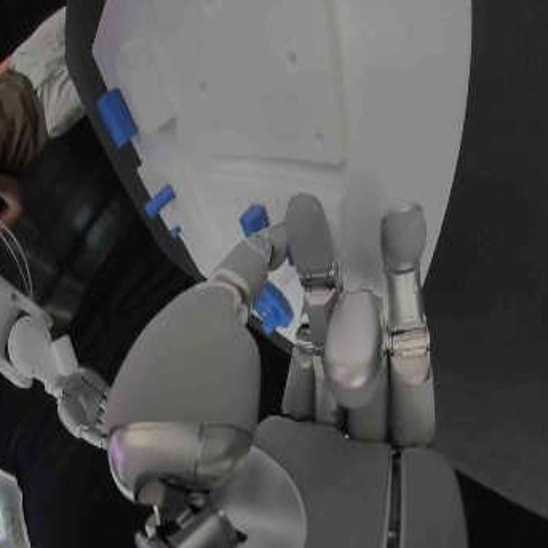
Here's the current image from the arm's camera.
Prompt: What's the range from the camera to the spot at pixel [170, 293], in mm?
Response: 1181 millimeters

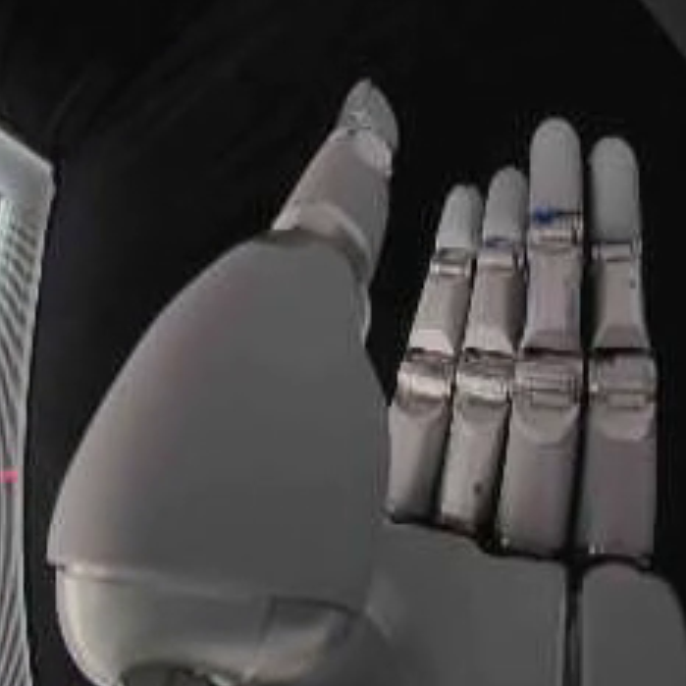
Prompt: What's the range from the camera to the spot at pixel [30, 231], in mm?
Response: 1207 millimeters

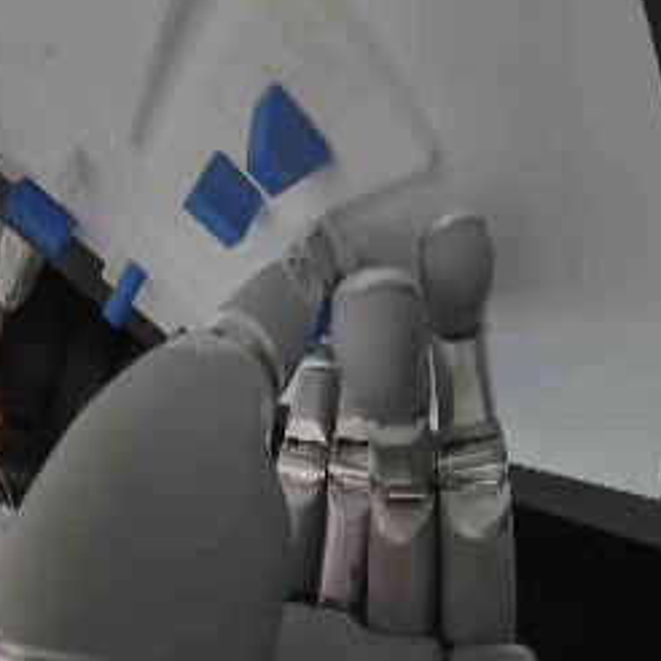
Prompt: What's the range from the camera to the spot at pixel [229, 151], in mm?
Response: 110 millimeters

